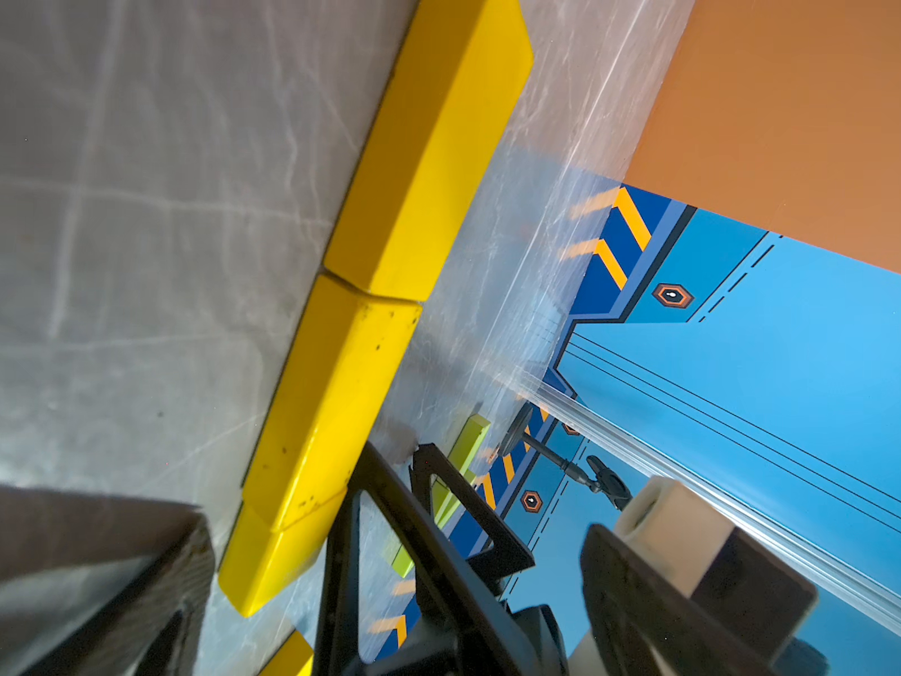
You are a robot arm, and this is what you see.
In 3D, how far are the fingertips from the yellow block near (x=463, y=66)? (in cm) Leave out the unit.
10.0
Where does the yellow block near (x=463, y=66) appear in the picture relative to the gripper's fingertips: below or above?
above
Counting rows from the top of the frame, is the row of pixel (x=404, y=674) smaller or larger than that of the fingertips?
larger
